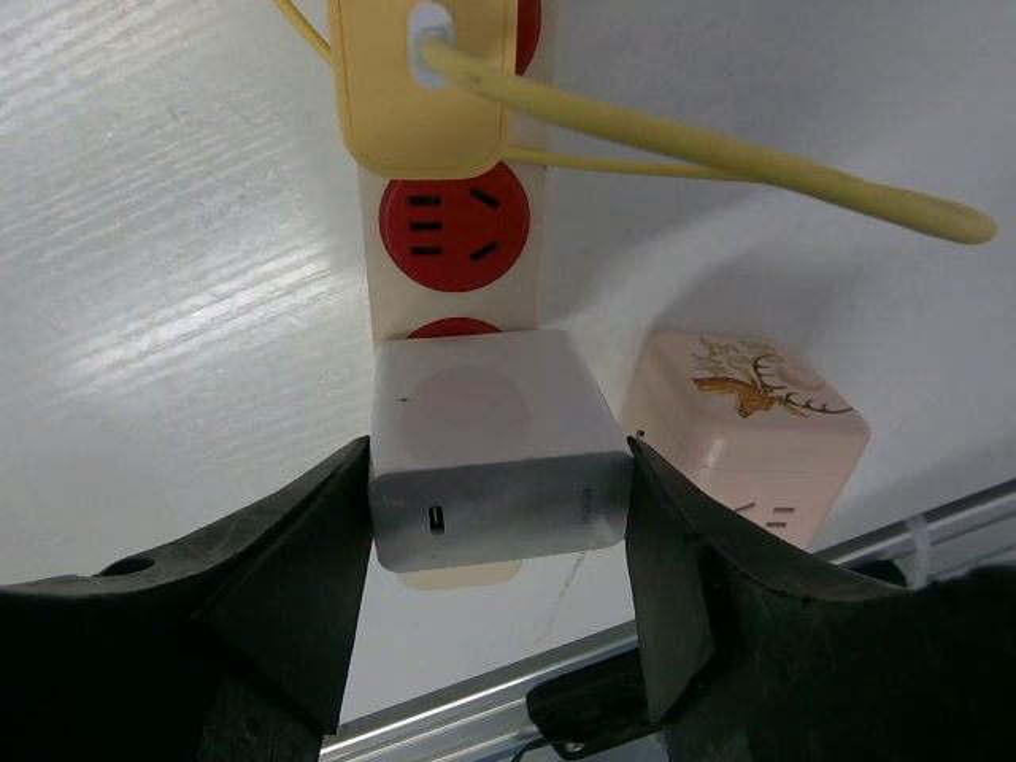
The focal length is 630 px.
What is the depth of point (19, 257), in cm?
17.0
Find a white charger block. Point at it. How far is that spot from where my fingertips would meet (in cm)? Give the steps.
Where the fingertips would meet: pixel (497, 455), depth ≈ 14.9 cm
White charger block: pixel (494, 437), depth ≈ 13.3 cm
Forward = object depth - fingertip depth = 13.3 - 14.9 = -1.6 cm
Right of the fingertips ≈ 0.0 cm
Down from the fingertips ≈ -0.6 cm
Total distance = √(forward² + right² + down²) = √((-1.6)² + 0.0² + (-0.6)²) = 1.7 cm
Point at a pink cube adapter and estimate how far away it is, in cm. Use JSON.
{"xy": [745, 431], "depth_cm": 17.1}
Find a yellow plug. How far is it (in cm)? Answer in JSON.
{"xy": [421, 81], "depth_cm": 9.3}
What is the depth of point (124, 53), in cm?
14.7
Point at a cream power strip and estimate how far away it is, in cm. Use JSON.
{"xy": [448, 232], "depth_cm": 15.4}
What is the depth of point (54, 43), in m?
0.145
